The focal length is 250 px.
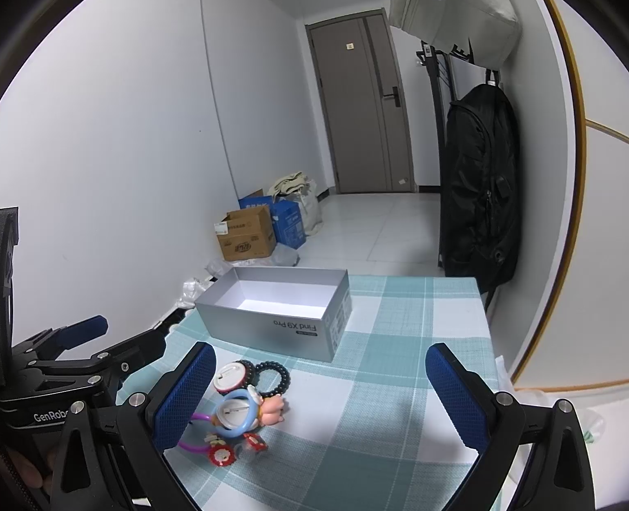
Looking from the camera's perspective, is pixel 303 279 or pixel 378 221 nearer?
pixel 303 279

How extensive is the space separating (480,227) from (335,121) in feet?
7.648

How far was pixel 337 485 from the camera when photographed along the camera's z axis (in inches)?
5.12

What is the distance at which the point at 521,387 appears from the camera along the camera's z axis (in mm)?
361

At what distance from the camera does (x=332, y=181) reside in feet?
8.658

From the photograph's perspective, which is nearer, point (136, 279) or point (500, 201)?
point (500, 201)

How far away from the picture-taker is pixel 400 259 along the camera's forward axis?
1247 mm

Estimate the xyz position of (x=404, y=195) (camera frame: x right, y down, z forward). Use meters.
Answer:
(0.860, -0.587, 2.272)

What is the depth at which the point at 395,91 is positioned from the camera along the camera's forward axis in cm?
191.7

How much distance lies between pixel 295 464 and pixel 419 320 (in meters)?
0.214

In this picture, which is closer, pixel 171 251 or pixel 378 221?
pixel 171 251

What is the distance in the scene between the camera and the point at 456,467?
116 mm

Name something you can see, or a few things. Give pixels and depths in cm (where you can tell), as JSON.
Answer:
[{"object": "light blue ring", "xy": [236, 412]}, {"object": "round white badge", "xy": [229, 375], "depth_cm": 23.9}, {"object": "black beaded bracelet", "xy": [273, 378]}, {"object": "open silver box", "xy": [274, 322], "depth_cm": 25.3}]

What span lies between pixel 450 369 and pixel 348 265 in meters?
1.218

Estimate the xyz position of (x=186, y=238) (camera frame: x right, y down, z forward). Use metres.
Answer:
(-0.629, -0.089, 1.121)

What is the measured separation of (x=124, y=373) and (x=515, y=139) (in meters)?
0.591

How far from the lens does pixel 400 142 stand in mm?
2155

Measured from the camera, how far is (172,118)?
37.38 inches
